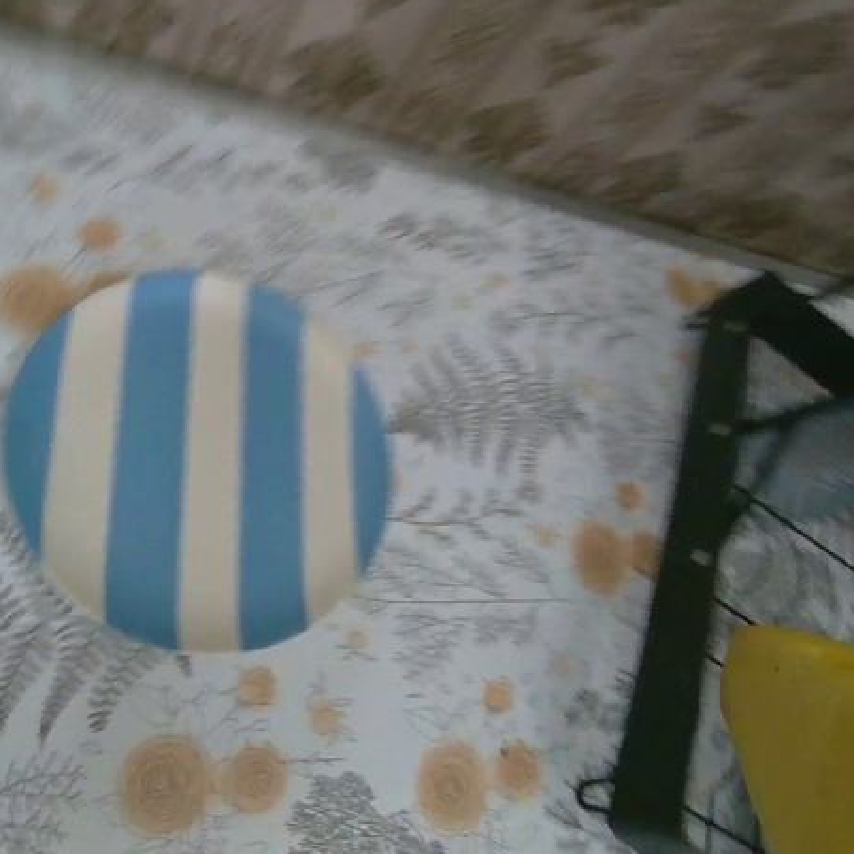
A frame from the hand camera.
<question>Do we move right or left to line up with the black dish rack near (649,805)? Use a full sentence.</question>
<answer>With the gripper as reference, the black dish rack near (649,805) sits to the right.</answer>
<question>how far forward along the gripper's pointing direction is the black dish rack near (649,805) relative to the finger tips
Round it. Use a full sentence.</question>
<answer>The forward distance from the fingertips along the gripper's pointing direction to the black dish rack near (649,805) is 6 in.</answer>
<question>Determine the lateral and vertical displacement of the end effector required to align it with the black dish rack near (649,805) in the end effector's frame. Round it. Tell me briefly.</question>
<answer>You'd move 6 in right and 10 in down.</answer>
